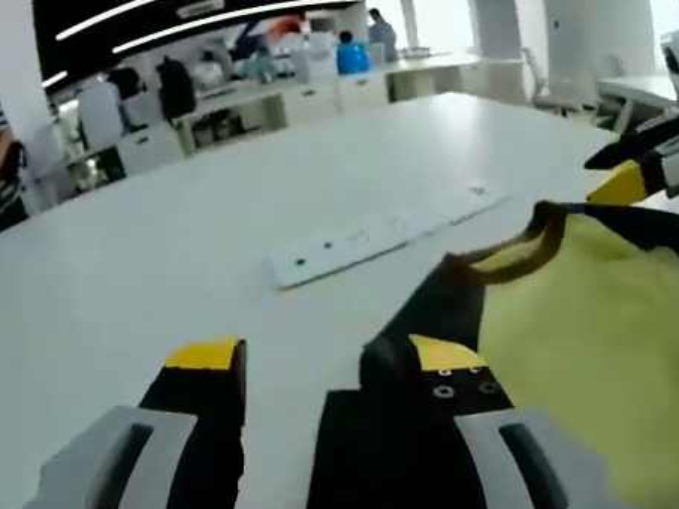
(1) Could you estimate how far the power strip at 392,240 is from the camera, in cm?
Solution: 30.9 cm
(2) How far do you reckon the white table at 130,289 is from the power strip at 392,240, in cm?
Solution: 29.0 cm
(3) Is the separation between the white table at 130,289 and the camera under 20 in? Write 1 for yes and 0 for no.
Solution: 1
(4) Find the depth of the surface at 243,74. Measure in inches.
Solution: 181.1 in
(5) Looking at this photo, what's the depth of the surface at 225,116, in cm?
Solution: 399.3 cm
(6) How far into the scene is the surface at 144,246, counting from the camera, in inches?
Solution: 14.6 in
